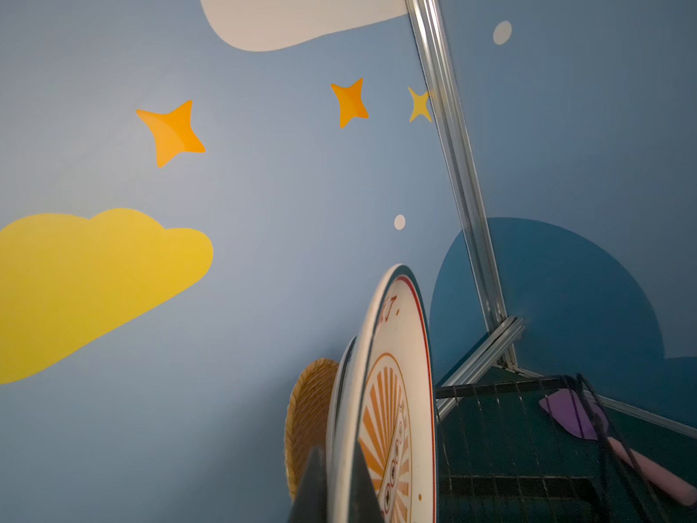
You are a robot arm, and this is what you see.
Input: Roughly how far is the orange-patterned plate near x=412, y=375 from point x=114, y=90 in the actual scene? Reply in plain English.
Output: The distance is about 38.7 centimetres.
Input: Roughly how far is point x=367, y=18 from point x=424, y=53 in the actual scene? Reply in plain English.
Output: The distance is about 11.3 centimetres.
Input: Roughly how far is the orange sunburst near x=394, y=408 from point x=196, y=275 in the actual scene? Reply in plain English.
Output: The distance is about 29.5 centimetres.
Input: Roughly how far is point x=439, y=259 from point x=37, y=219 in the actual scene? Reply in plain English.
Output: The distance is about 58.9 centimetres.
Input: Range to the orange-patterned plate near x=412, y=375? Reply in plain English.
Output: I'd estimate 19.1 centimetres.
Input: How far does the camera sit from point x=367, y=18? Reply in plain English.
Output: 47.0 centimetres from the camera.
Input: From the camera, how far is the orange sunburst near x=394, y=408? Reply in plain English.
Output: Close to 16.4 centimetres.
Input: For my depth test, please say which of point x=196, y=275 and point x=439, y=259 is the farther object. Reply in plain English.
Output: point x=439, y=259
